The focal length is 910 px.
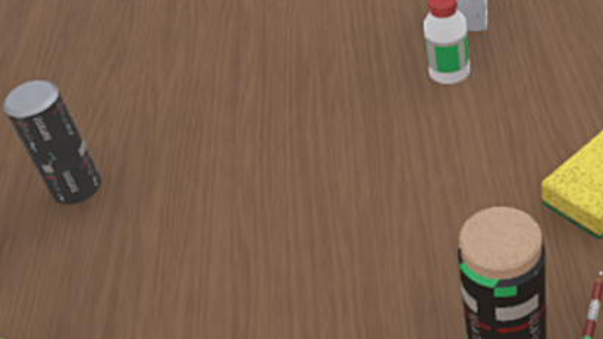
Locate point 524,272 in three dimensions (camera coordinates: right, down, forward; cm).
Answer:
(16.5, 7.7, 66.4)

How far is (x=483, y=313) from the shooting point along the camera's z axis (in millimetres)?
700

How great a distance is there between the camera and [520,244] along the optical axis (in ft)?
2.192

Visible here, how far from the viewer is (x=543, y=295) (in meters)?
0.703

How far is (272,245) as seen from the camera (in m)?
0.906

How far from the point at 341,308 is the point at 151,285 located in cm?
19.0

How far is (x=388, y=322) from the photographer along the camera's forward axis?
81.5 centimetres

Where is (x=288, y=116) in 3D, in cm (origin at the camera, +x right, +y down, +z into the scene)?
(-1.4, -6.0, 103.9)

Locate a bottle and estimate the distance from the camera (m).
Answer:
(446,40), 0.984 m

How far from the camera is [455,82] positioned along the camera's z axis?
102.6 centimetres

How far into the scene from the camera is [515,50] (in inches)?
41.22

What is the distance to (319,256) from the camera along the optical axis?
88.5cm

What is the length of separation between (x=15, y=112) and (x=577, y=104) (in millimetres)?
574

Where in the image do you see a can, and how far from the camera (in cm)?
(53, 141), 93.8 cm
